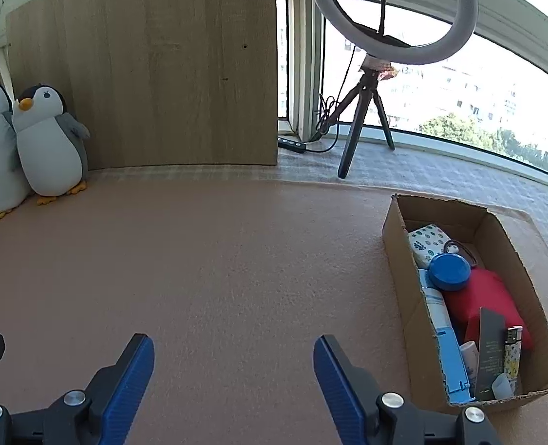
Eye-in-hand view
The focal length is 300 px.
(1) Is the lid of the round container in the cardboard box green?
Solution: No, it's blue.
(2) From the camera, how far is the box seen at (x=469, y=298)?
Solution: 25.7cm
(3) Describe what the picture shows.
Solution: A robot gripper's two open fingers are over a brown surface, with a cardboard box of assorted items on the right, plush penguins by a wooden board on the left, and a ring light on a tripod near a window.
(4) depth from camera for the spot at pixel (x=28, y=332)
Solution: 25.0cm
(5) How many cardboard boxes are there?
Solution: One.
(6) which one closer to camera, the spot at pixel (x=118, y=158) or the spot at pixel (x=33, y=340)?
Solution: the spot at pixel (x=33, y=340)
